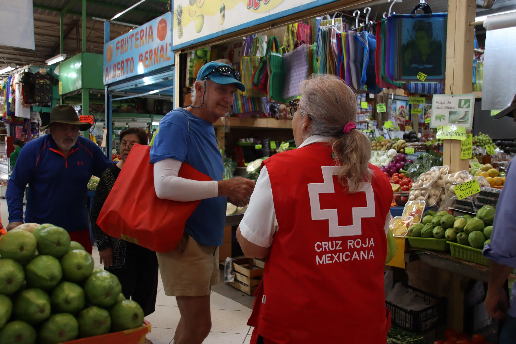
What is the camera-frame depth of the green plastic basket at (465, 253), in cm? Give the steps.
Edges: (446, 241), (488, 266)
Physical size across the view ≈ 26.7 cm
Apparent size = √((488 − 446)² + (266 − 241)²) = 49 px
Focal length ≈ 380 px
Distance from the camera = focal length × physical size ÷ apparent size = 380 × 26.7 ÷ 49 = 207.1 cm
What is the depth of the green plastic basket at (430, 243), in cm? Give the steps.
Edges: (409, 242), (449, 245)
Physical size across the view ≈ 23.9 cm
Apparent size = √((449 − 409)² + (245 − 242)²) = 40 px
Distance from the camera = focal length × physical size ÷ apparent size = 380 × 23.9 ÷ 40 = 227.1 cm
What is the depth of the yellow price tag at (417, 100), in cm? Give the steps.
Edges: (408, 100), (425, 100)
Physical size across the view ≈ 17.2 cm
Apparent size = 425 − 408 = 17 px
Distance from the camera = focal length × physical size ÷ apparent size = 380 × 17.2 ÷ 17 = 384.5 cm
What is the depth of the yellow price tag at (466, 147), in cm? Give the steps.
Edges: (467, 134), (465, 159)
Physical size across the view ≈ 17.5 cm
Apparent size = √((467 − 465)² + (159 − 134)²) = 25 px
Distance from the camera = focal length × physical size ÷ apparent size = 380 × 17.5 ÷ 25 = 266.0 cm
